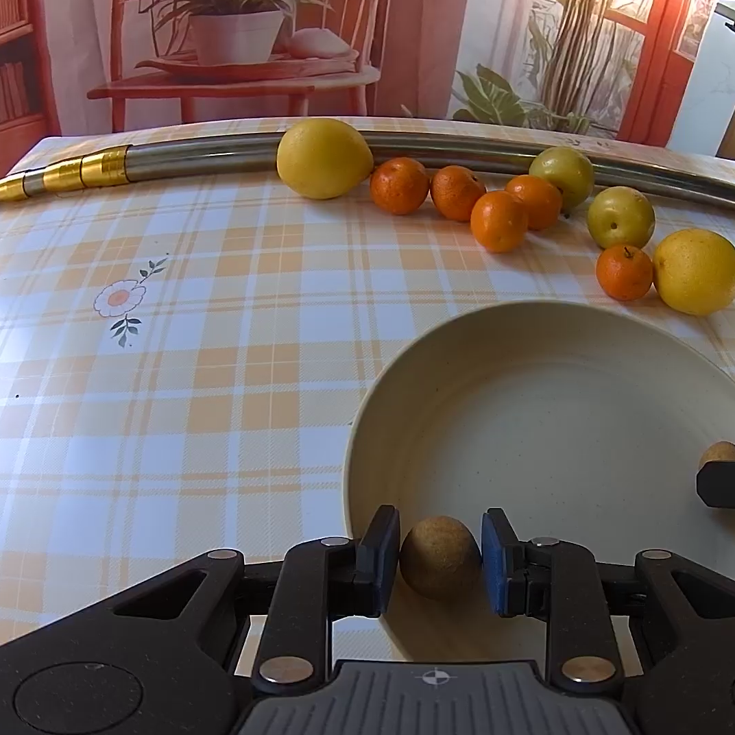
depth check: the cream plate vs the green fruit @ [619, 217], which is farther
Looks like the green fruit.
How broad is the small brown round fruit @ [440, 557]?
2.3 cm, roughly.
